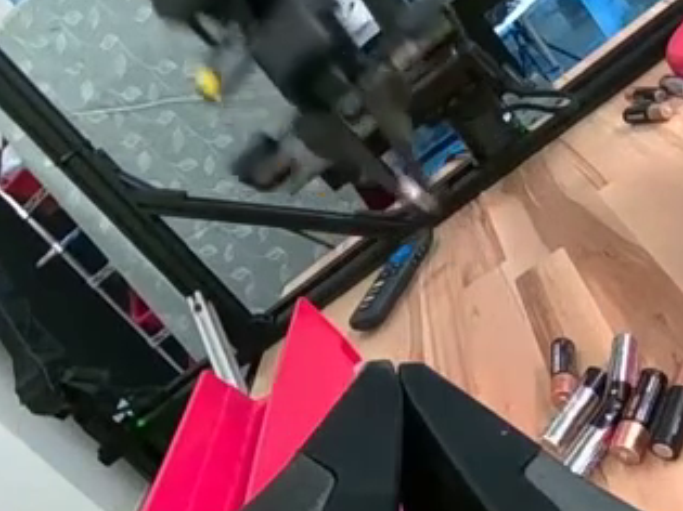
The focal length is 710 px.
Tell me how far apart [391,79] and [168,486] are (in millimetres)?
291

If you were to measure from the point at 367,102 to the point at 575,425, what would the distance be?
0.781 feet

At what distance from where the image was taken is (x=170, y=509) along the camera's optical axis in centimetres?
40.6

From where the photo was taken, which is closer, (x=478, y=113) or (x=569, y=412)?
(x=569, y=412)

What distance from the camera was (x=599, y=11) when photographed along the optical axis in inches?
131.52

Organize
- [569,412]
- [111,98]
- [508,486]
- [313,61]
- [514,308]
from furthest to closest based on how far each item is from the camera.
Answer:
1. [111,98]
2. [514,308]
3. [313,61]
4. [569,412]
5. [508,486]

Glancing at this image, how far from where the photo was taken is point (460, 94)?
715 mm

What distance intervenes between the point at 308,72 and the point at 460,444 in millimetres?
401

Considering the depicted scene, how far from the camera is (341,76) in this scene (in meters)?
0.457

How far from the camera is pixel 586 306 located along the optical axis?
447mm

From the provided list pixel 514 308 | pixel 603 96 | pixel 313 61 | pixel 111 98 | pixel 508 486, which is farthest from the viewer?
pixel 111 98

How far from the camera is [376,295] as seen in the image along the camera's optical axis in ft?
2.273

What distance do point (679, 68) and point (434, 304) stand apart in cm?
29.1

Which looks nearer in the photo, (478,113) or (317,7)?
(317,7)

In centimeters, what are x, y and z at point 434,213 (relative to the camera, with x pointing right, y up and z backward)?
(10.2, 4.6, -77.4)

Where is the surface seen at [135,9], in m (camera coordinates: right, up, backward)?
(-0.608, 0.727, -2.090)

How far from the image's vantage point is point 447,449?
2.97 inches

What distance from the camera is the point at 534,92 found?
2.514 feet

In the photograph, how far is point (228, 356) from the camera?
802 mm

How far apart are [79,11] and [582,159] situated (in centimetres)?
186.9

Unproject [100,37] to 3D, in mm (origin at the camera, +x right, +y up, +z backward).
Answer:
(-723, 654, -2123)

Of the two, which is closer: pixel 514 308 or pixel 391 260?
pixel 514 308

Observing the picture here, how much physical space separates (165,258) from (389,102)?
432 mm
